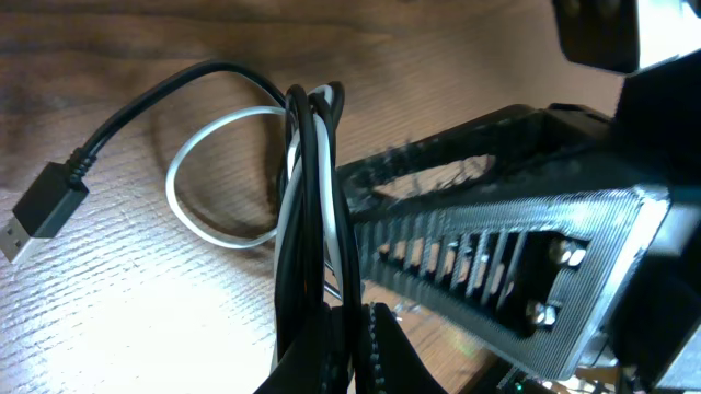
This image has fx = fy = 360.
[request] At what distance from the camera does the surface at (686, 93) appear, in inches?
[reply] 4 in
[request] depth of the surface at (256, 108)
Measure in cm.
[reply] 19 cm
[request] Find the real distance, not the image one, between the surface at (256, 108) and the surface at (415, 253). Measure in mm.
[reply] 125 mm
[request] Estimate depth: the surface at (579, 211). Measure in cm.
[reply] 8 cm
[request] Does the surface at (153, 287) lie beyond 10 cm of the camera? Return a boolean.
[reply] true
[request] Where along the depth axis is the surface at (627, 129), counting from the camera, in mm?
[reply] 118 mm
